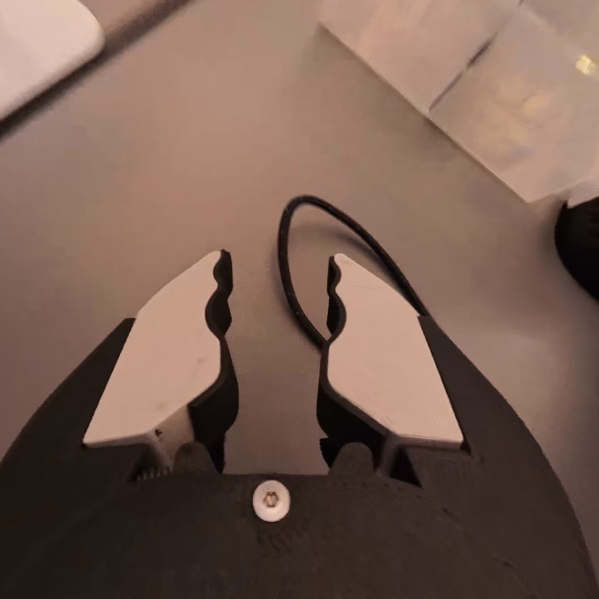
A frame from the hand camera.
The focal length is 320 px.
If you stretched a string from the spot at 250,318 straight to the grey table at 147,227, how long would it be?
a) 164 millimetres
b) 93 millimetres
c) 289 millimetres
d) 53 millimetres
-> b) 93 millimetres
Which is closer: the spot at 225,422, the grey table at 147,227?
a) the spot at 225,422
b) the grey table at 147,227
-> a) the spot at 225,422
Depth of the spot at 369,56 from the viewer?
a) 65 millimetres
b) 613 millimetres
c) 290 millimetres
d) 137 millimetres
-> c) 290 millimetres
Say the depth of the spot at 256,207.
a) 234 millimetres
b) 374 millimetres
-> a) 234 millimetres
